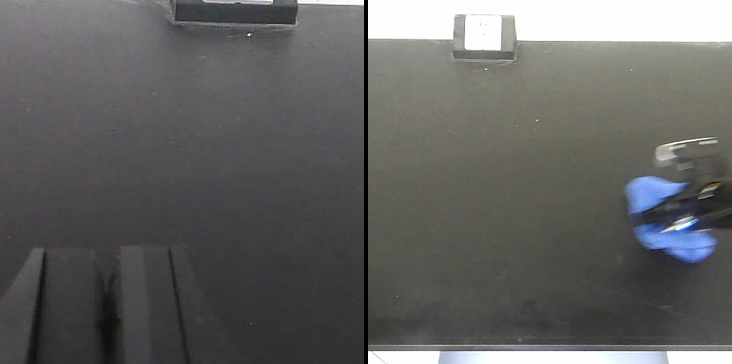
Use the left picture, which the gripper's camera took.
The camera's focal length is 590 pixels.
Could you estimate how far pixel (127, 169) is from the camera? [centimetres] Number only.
43

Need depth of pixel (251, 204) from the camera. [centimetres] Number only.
41

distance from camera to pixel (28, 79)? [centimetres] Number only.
55

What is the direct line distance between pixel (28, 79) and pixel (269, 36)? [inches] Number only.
12

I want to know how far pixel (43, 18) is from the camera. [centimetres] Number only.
69

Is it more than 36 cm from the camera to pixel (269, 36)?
yep

